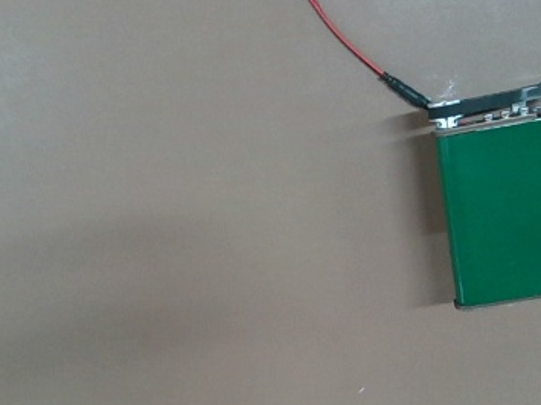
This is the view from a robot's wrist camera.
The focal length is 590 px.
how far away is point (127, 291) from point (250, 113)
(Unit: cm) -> 21.7 centimetres.
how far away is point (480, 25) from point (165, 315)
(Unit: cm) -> 40.6 centimetres.
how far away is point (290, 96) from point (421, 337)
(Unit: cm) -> 27.1 centimetres.
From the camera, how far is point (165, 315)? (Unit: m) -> 0.595 metres.
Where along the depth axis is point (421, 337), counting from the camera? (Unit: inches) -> 23.2 inches.
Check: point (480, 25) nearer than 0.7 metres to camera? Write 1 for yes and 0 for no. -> 1
